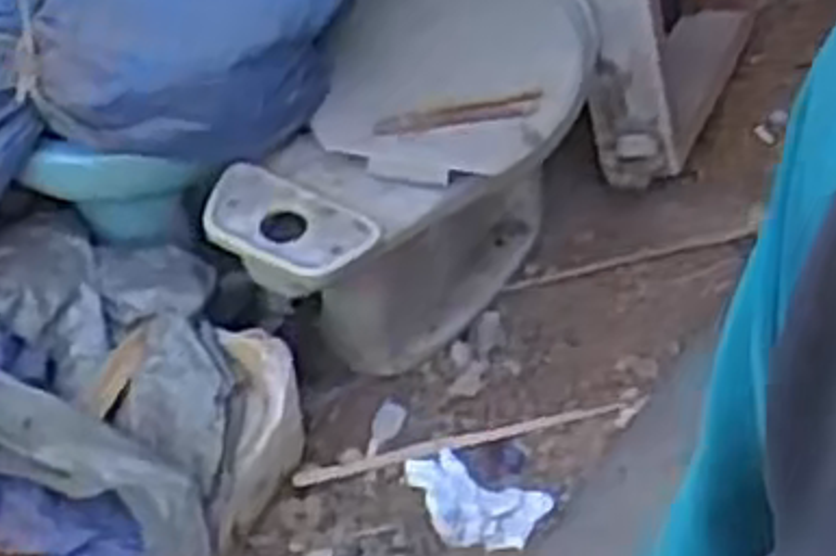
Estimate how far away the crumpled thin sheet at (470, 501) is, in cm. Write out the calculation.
Edge pixels: (403, 466), (539, 526)
Actual size ≈ 18.5 cm
Size in the image = √((539 − 403)² + (526 − 466)²) = 149 px
Focal length ≈ 1440 px
Depth = focal length × actual size ÷ size in the image = 1440 × 18.5 ÷ 149 = 178.8 cm
